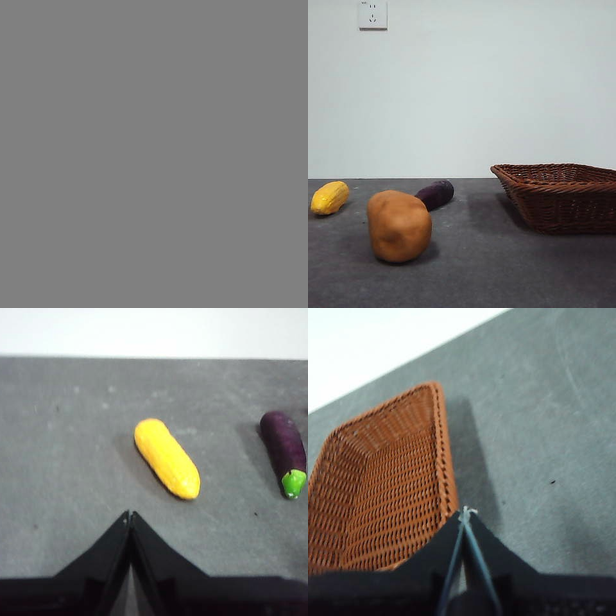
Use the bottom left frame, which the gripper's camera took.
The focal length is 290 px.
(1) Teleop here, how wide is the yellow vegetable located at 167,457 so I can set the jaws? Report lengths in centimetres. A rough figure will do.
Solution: Close to 4 centimetres.
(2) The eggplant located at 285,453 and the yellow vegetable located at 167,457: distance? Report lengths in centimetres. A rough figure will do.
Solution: Estimated: 15 centimetres.
